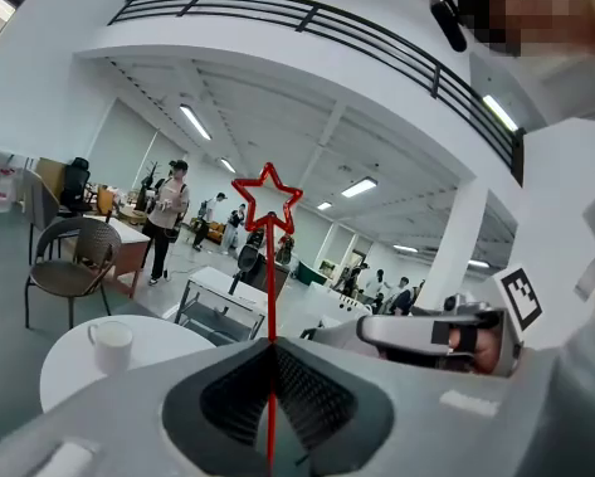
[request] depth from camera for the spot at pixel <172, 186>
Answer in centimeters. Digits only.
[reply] 219.1
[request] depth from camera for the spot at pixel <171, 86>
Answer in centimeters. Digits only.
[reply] 235.9
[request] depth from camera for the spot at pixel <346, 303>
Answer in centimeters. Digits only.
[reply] 413.0
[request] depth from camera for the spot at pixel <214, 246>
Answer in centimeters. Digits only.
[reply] 485.3
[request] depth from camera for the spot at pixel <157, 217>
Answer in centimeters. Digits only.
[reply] 215.6
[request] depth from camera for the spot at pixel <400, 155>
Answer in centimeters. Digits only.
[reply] 233.1
